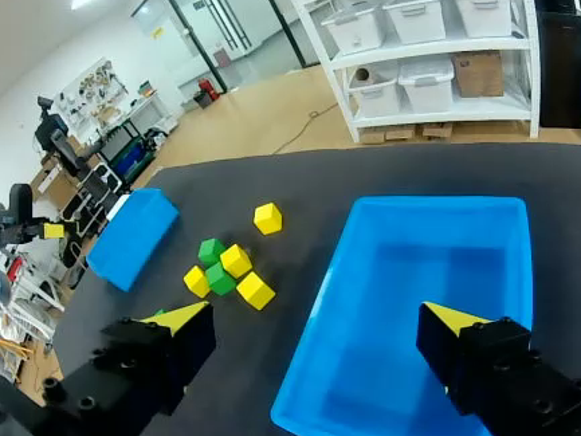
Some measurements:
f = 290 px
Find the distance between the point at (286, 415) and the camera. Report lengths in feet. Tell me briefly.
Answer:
I'd say 0.6 feet.
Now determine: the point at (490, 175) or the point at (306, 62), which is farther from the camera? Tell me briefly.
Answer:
The point at (306, 62), it's more distant.
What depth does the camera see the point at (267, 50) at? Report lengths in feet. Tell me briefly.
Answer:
Estimated at 11.3 feet.
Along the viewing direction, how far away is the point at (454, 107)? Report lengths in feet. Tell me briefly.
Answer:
About 4.1 feet from the camera.
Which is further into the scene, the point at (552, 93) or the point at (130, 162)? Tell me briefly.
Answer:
Looks like the point at (130, 162).
